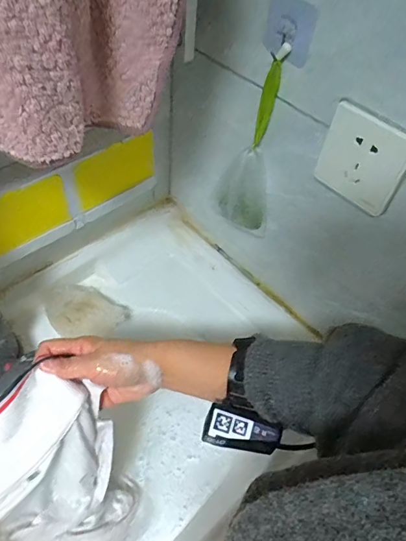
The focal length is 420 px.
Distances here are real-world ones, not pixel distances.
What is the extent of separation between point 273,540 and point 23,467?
0.842 ft

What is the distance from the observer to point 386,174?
0.407m

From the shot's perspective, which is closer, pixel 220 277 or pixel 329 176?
pixel 329 176

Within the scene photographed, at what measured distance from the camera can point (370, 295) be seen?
0.527m

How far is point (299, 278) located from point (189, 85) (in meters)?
0.302

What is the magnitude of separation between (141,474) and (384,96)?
542 mm

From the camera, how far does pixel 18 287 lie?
60.1cm

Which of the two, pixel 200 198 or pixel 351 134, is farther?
pixel 200 198

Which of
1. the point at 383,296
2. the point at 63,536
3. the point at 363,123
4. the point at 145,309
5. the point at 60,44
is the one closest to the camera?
the point at 60,44

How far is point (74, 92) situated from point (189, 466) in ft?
1.685

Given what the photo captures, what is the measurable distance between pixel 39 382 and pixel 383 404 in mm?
299

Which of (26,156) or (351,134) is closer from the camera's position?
(26,156)

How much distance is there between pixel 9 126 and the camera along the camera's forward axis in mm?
268

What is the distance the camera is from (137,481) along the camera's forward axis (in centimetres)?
57.9

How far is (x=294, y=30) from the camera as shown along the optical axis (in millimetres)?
402

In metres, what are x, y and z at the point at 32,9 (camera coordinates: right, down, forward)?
(-0.092, -0.140, 0.228)

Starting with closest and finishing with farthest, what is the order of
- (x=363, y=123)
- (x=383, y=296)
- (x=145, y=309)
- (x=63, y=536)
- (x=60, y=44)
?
(x=60, y=44) < (x=363, y=123) < (x=63, y=536) < (x=383, y=296) < (x=145, y=309)

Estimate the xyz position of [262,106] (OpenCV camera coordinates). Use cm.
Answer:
(6.6, -18.1, 46.9)

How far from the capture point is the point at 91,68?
0.312 m

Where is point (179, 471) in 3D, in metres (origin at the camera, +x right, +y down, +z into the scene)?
(-0.032, 0.283, 0.596)

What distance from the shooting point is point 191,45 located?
1.425ft

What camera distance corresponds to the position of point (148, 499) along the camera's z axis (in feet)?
1.868

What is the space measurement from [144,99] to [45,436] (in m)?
0.318
